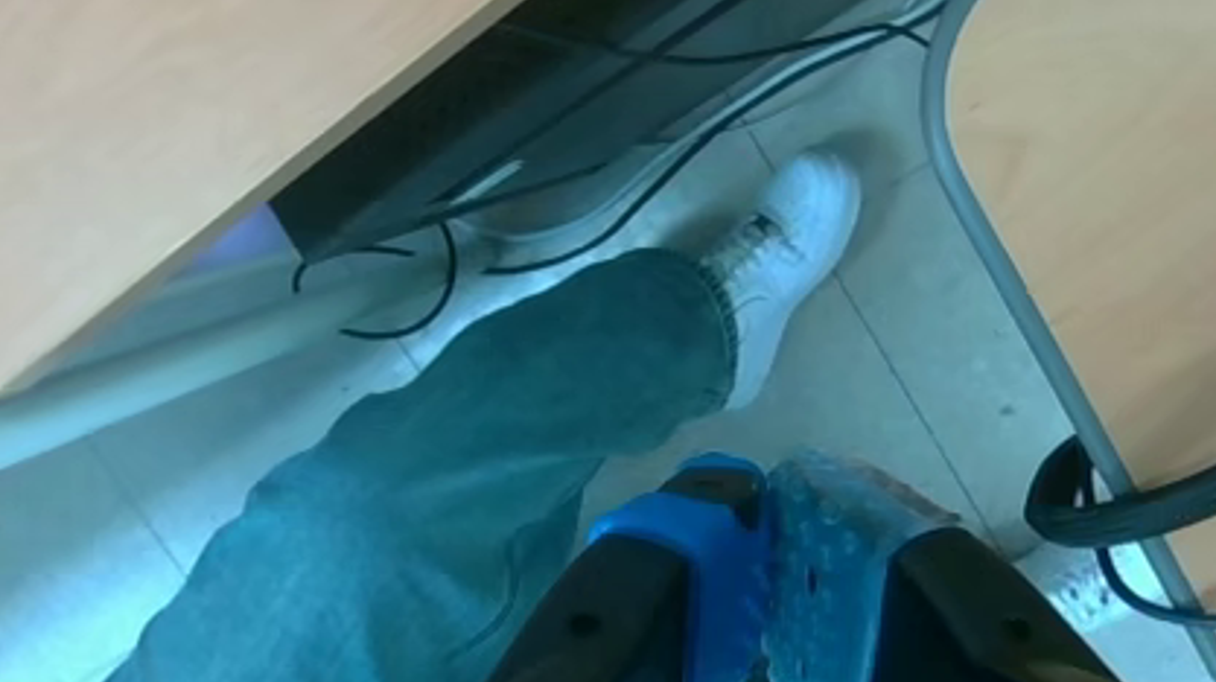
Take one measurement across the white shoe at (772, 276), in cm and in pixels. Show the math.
True span ≈ 9.2 cm
Opposite edges: (723, 246), (805, 297)
Span in pixels = √((805 − 723)² + (297 − 246)²) = 97 px
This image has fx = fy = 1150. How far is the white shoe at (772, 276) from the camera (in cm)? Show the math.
Depth = focal length × true span / span in pixels = 1150 × 9.2 / 97 = 109.1 cm
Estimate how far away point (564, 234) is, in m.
1.204
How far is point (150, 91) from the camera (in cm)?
45.6
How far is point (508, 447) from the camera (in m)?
0.842
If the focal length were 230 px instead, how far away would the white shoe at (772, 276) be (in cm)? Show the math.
Depth = focal length × true span / span in pixels = 230 × 9.2 / 97 = 21.8 cm
